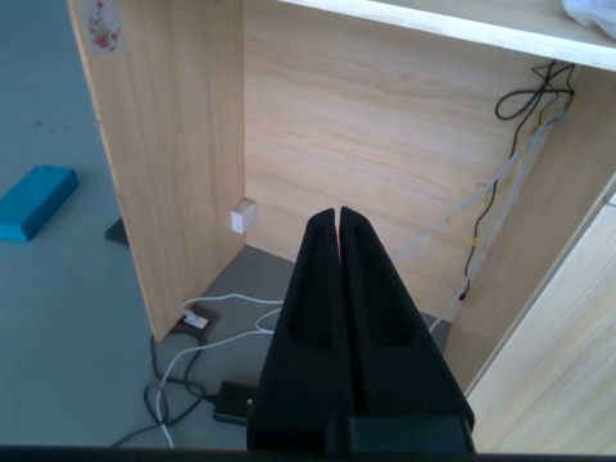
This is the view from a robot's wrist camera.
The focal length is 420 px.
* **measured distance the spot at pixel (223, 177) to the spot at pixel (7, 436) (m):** 0.812
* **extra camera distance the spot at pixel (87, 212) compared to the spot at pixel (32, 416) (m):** 0.482
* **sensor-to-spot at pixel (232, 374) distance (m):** 1.136
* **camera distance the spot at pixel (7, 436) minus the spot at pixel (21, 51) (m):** -1.299
